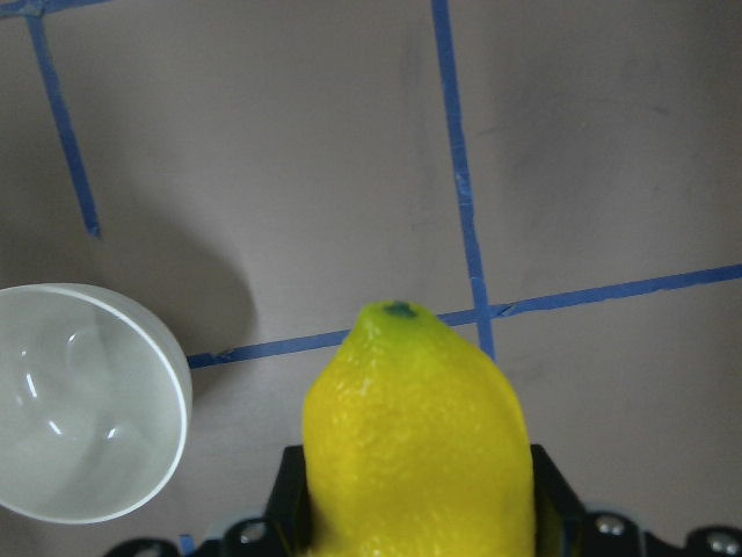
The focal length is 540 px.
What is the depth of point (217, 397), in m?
0.39
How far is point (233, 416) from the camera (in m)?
0.39
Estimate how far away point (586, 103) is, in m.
0.34
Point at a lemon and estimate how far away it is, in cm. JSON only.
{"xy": [419, 449], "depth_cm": 13.0}
